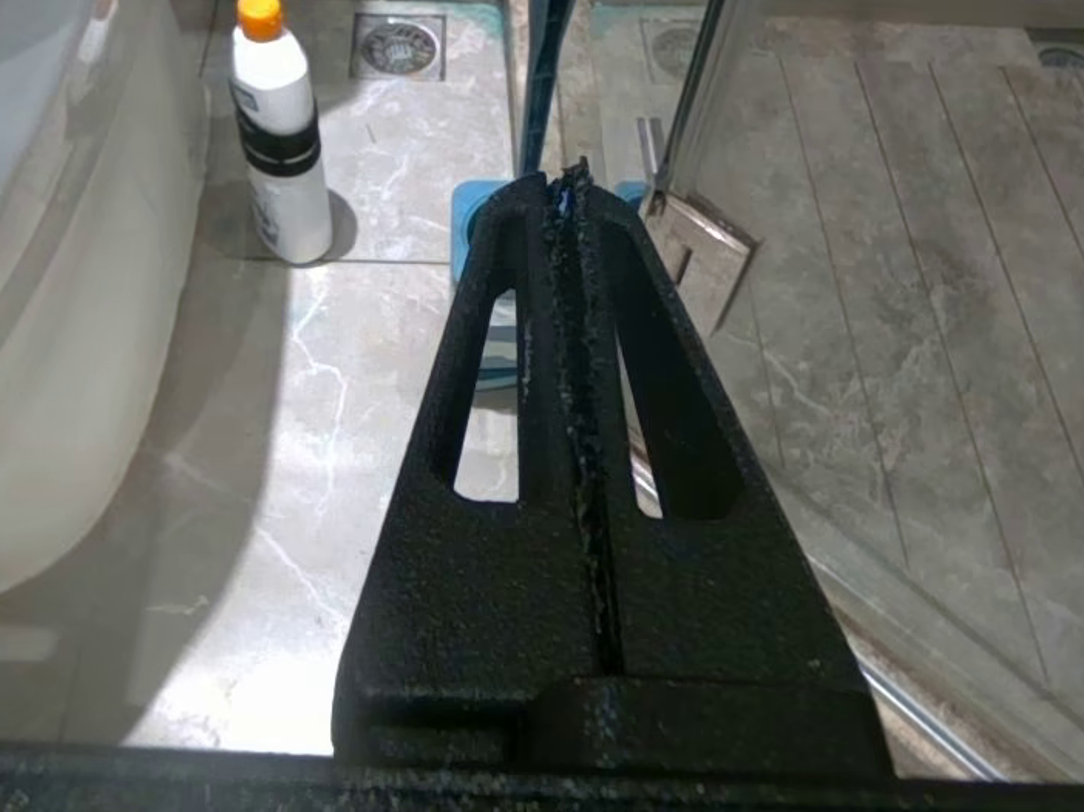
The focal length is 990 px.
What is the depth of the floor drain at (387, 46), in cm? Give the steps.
True span ≈ 9.4 cm
Opposite edges: (356, 46), (442, 48)
Span in the image = sqrt((442 - 356)^2 + (48 - 46)^2) = 86 px
Depth = focal length * true span / span in the image = 990 * 9.4 / 86 = 108.2 cm
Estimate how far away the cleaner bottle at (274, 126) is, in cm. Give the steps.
True span ≈ 6.1 cm
Opposite edges: (240, 133), (317, 119)
Span in the image = sqrt((317 - 240)^2 + (133 - 119)^2) = 78 px
Depth = focal length * true span / span in the image = 990 * 6.1 / 78 = 77.4 cm
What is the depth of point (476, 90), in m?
1.01
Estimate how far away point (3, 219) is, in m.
0.44
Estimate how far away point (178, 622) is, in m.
0.71
